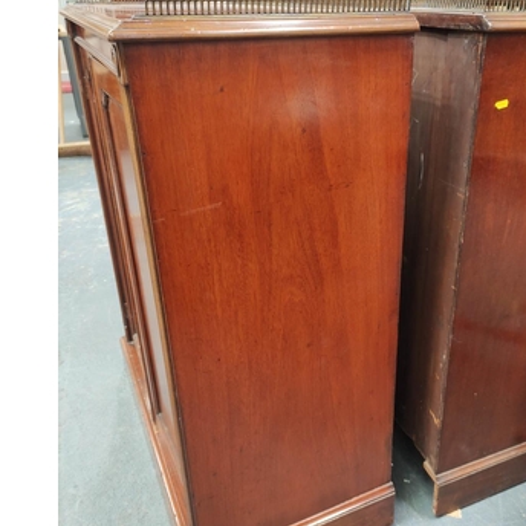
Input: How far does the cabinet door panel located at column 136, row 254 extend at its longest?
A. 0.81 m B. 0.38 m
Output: A. 0.81 m
